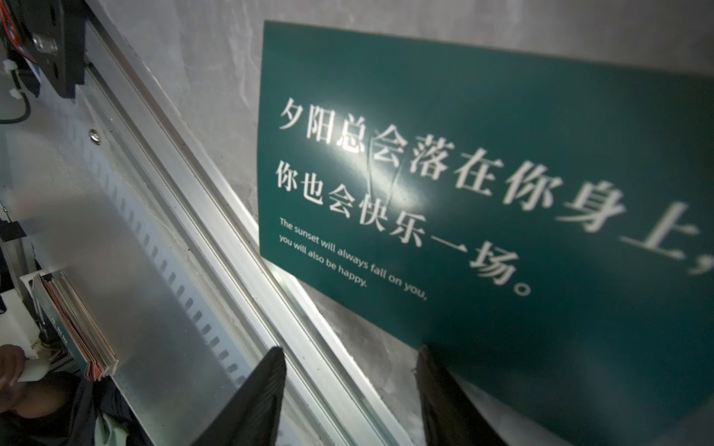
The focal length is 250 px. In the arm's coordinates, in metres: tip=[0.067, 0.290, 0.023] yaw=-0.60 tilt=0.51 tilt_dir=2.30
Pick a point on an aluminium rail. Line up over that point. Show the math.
Aluminium rail: at (192, 232)
Going straight down, the gripper lands at: (367, 333)
Error right in the picture ≈ -0.119 m
Error up in the picture ≈ 0.019 m
Picture right, in the arm's axes = (cos(yaw), sin(yaw)) = (cos(-0.60), sin(-0.60)) = (0.825, -0.565)
Picture up, in the arm's axes = (-sin(yaw), cos(yaw)) = (0.565, 0.825)
Move = error right * picture right + error up * picture up = -0.119 * (0.825, -0.565) + 0.019 * (0.565, 0.825) = (-0.087, 0.083) m
Target = tip + move = (0.067, 0.290) + (-0.087, 0.083) = (-0.020, 0.373) m
Distance to move = sqrt((-0.087)^2 + 0.083^2) = 0.120 m
Lined up before moving (within 0.02 m)? 0.120 >= 0.02, so no
